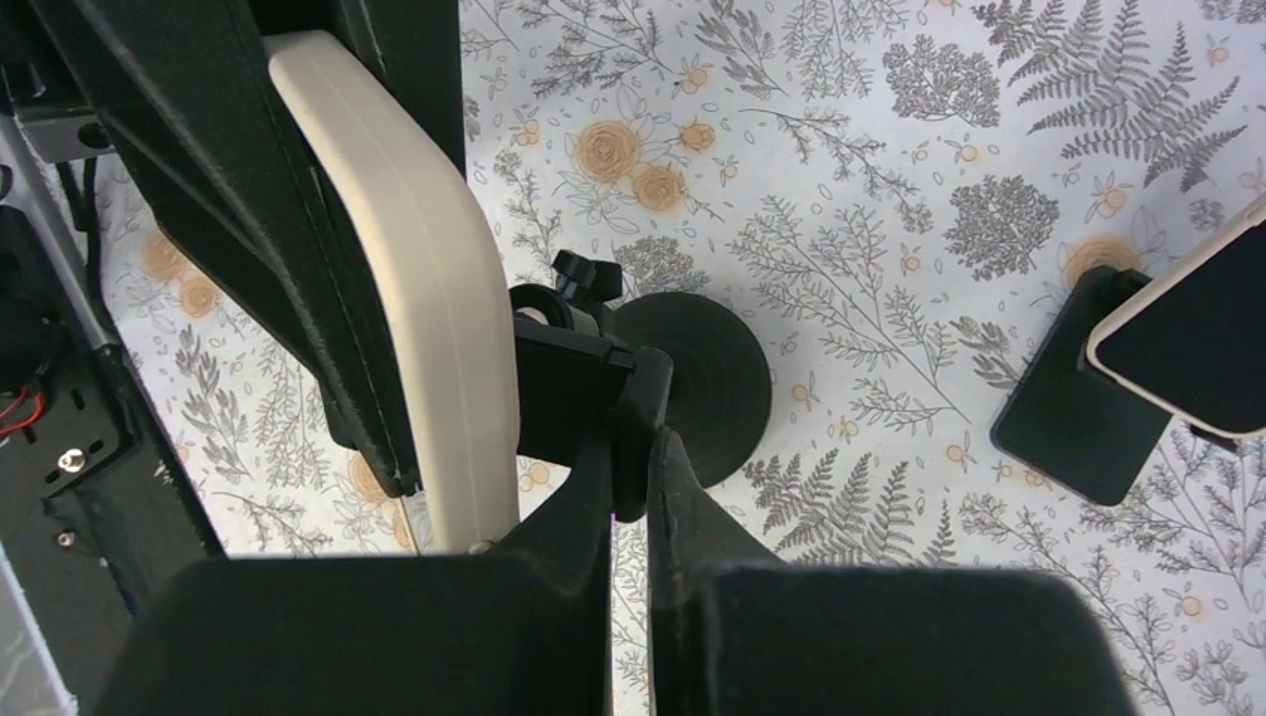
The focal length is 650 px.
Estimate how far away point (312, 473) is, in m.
0.397
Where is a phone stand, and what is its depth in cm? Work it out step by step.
Pixel: (1078, 428)
Edges: (1042, 344), (1169, 419)
Apparent size = sqrt((1169 - 1042)**2 + (419 - 344)**2) = 147 px
Real size ~ 7.2 cm
Depth = focal length * real size / apparent size = 650 * 7.2 / 147 = 31.8 cm
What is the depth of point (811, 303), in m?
0.368
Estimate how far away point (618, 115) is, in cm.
39.7
